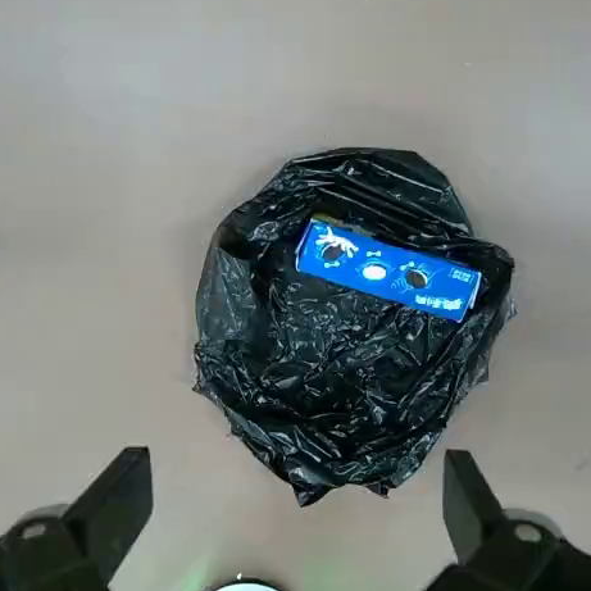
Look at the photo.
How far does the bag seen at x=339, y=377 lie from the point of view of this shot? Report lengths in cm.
roughly 57.7 centimeters
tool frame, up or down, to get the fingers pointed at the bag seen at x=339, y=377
down
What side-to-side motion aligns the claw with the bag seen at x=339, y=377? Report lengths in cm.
1.6 centimeters right
